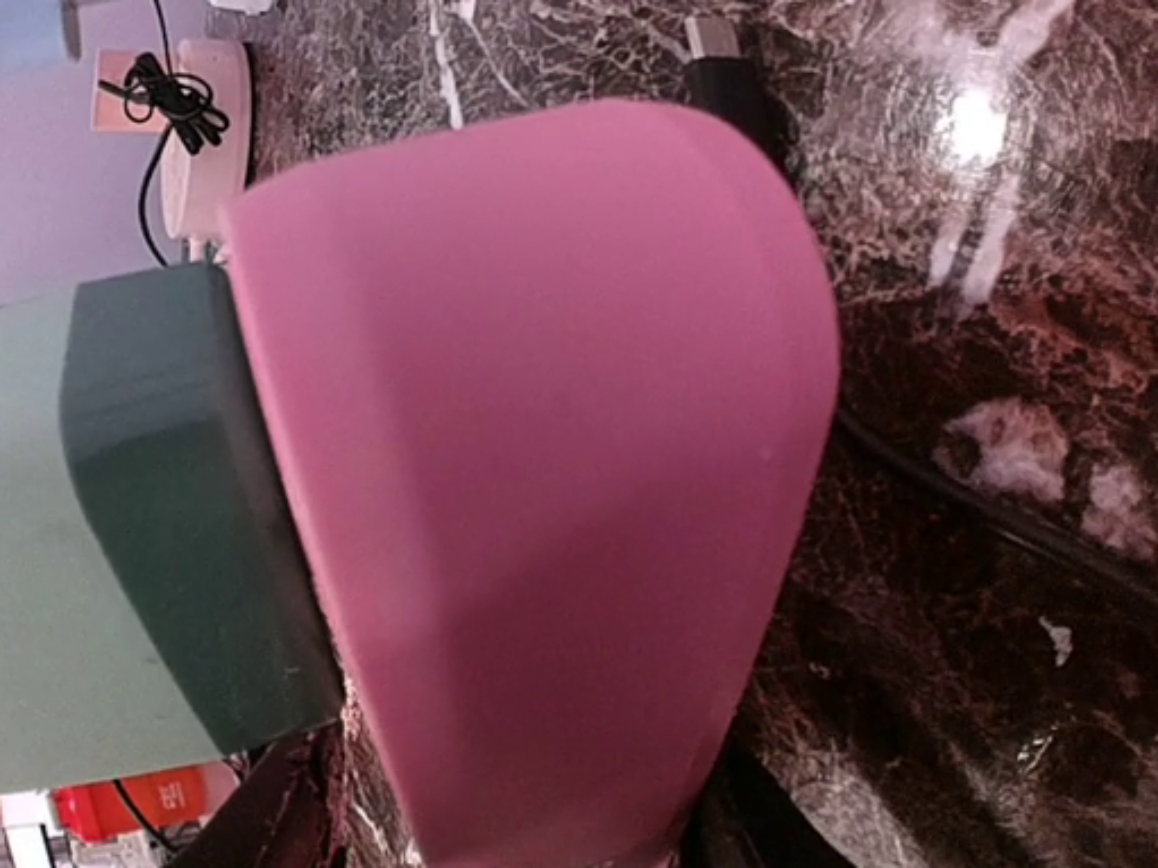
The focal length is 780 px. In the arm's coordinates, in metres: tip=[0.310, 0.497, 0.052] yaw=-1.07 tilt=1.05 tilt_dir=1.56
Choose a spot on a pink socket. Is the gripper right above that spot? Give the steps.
Pink socket: at (547, 472)
Going straight down, the gripper lands at: (702, 660)
Error right in the image: about 0.044 m (measured in the arm's xy plane; from this camera angle, the point appears left of the landing spot)
Error up in the image: about 0.044 m
Image right, in the arm's axes = (cos(yaw), sin(yaw)) = (cos(-1.07), sin(-1.07)) = (0.480, -0.877)
Image up, in the arm's axes = (-sin(yaw), cos(yaw)) = (0.877, 0.480)
Move = error right * image right + error up * image up = 0.044 * (0.480, -0.877) + 0.044 * (0.877, 0.480) = (0.060, -0.017) m
Target = tip + move = (0.310, 0.497) + (0.060, -0.017) = (0.370, 0.480) m
Length of the move = sqrt(0.060^2 + (-0.017)^2) = 0.062 m
Lined up (within 0.02 m)? 0.062 >= 0.02, so no
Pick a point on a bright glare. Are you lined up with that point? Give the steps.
Bright glare: at (980, 121)
Going straight down, the gripper lands at: (702, 660)
Error right in the image: about 0.046 m
Error up in the image: about 0.075 m
Image right, in the arm's axes = (cos(yaw), sin(yaw)) = (cos(-1.07), sin(-1.07)) = (0.480, -0.877)
Image up, in the arm's axes = (-sin(yaw), cos(yaw)) = (0.877, 0.480)
Move = error right * image right + error up * image up = 0.046 * (0.480, -0.877) + 0.075 * (0.877, 0.480) = (0.088, -0.004) m
Target = tip + move = (0.310, 0.497) + (0.088, -0.004) = (0.398, 0.493) m
Length of the move = sqrt(0.088^2 + (-0.004)^2) = 0.088 m
Lined up (within 0.02 m)? 0.088 >= 0.02, so no
